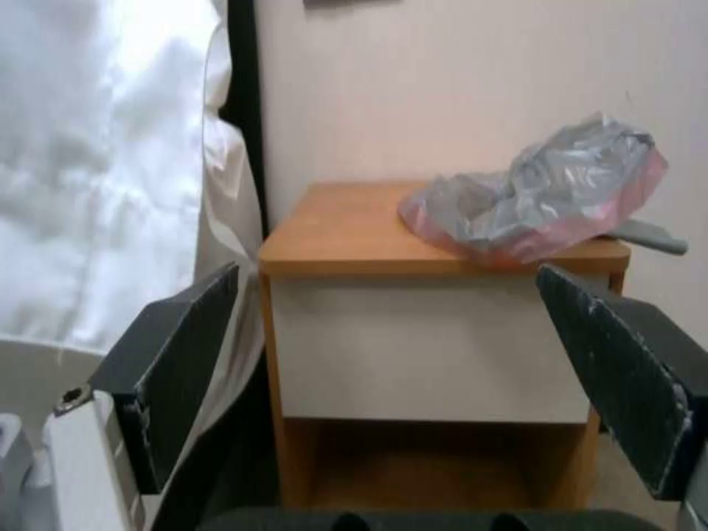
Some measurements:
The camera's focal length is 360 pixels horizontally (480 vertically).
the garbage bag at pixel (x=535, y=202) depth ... 316 millimeters
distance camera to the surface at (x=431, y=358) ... 401 millimeters
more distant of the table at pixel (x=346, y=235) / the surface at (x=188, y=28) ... The table at pixel (x=346, y=235)
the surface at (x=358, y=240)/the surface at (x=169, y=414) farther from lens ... The surface at (x=358, y=240)
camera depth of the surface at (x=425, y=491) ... 622 millimeters
